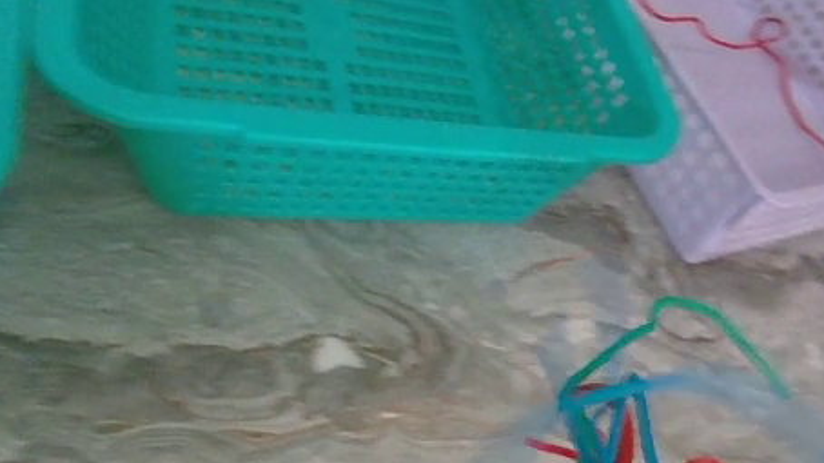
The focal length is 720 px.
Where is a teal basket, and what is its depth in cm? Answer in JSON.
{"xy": [304, 49], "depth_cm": 40.9}
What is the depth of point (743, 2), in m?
0.630
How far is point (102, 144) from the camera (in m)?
0.334
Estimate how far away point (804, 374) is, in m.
0.441
